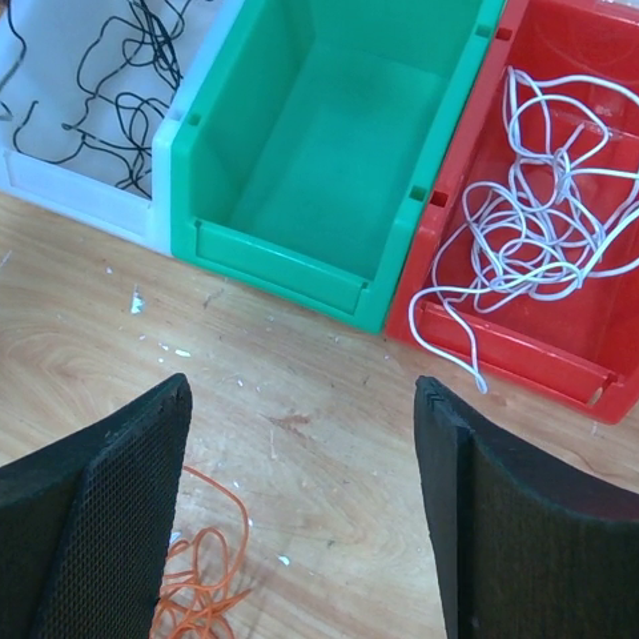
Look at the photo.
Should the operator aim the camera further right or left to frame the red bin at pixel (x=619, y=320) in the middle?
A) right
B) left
A
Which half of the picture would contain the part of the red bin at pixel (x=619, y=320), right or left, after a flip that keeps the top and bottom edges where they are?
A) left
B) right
A
